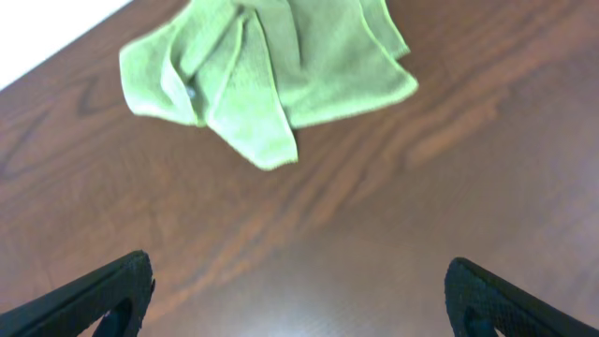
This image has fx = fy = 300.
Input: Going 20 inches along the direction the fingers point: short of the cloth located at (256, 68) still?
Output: No.
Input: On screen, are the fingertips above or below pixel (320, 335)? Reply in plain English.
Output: The fingertips appear above pixel (320, 335) in the frame.
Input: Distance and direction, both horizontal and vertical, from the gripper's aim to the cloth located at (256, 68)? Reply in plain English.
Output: Aiming the tool tip at the cloth located at (256, 68) without moving forward requires 1.6 inches left and 1.4 inches up.
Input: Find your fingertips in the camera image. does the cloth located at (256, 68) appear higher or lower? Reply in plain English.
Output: The cloth located at (256, 68) is higher in the camera image.
